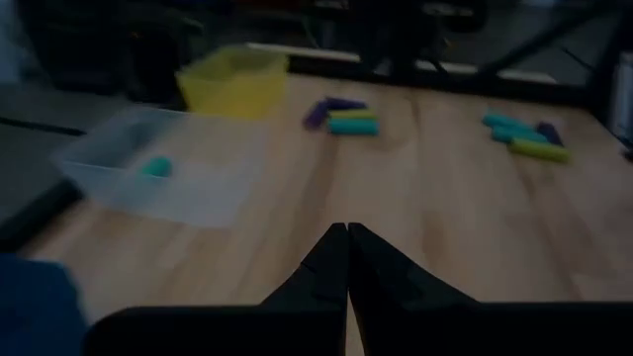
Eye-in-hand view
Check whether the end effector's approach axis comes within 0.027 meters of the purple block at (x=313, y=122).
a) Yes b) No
b) No
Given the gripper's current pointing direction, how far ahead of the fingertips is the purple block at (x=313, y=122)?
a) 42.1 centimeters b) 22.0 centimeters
a) 42.1 centimeters
